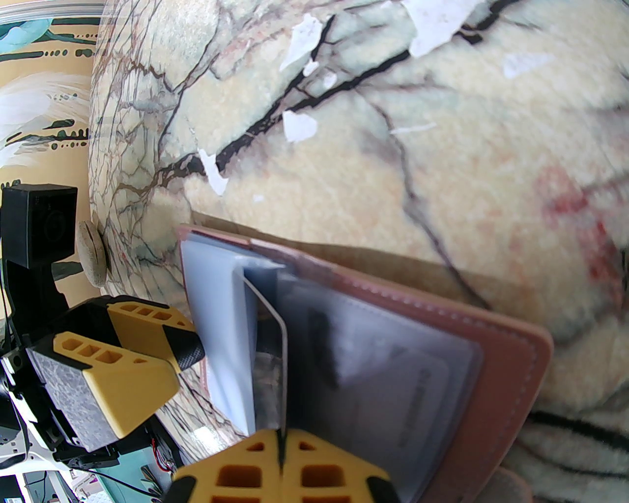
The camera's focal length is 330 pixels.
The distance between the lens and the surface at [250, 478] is 0.066 m.
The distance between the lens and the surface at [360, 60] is 0.075 m.
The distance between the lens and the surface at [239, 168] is 0.125 m.
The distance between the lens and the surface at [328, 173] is 0.091 m.
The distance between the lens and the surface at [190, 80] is 0.149 m.
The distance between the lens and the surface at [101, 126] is 0.361 m.
